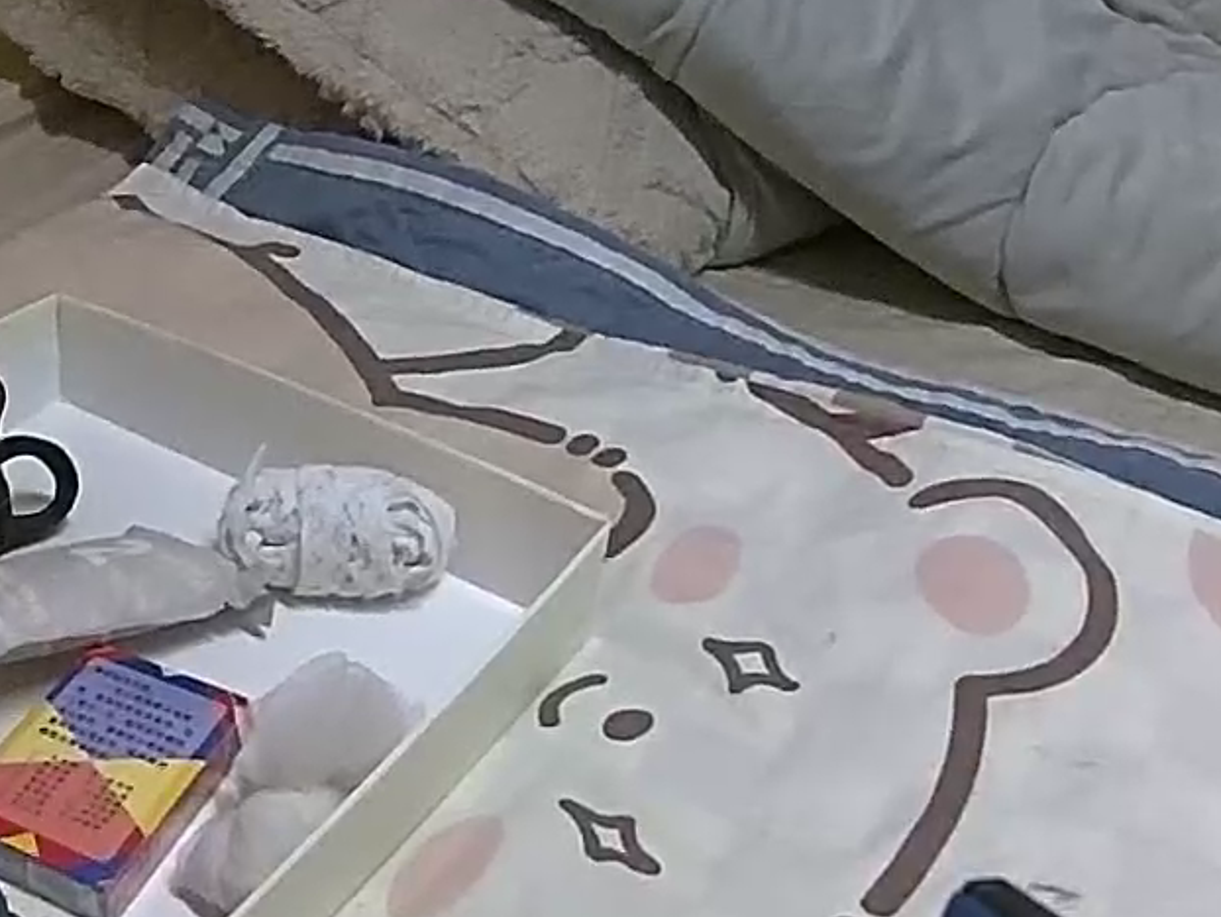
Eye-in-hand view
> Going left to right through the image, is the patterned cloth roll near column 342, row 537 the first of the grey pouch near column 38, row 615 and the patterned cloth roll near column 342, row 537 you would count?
No.
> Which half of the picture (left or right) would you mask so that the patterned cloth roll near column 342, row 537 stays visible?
Right.
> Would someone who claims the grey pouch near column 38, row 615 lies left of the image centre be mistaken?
No.
